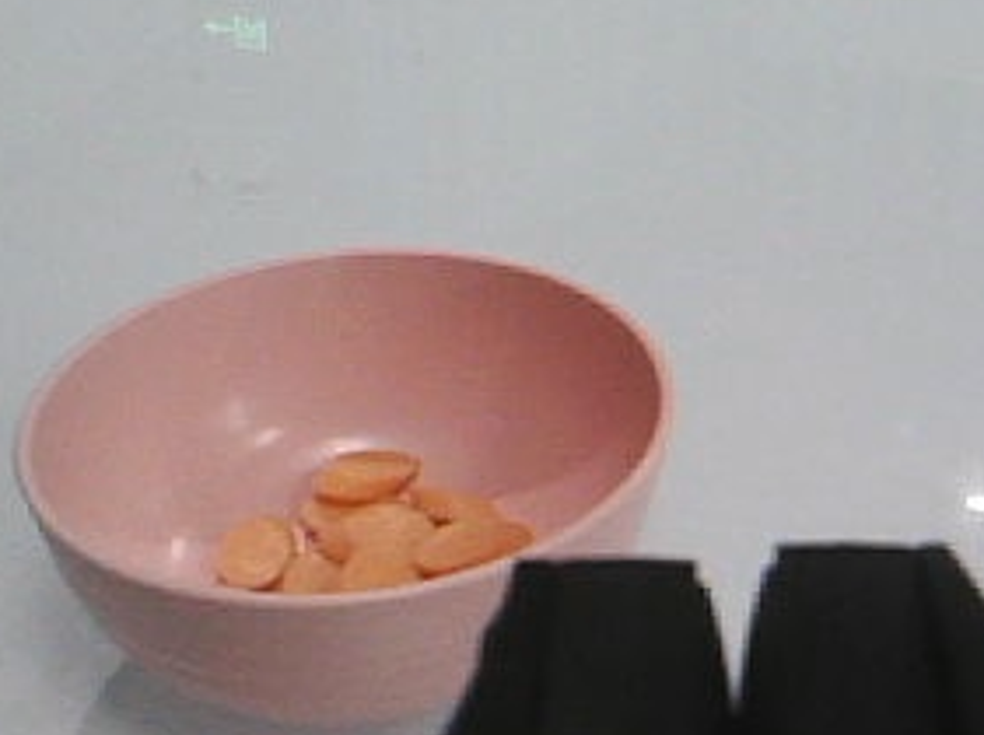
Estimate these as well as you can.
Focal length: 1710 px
Is the width of the bowl at [187, 425] shorter than 7 centimeters?
A) Yes
B) No
B
Toward which side of the image, left or right, must the bowl at [187, 425] move to be horizontally centred?
A) right
B) left
A
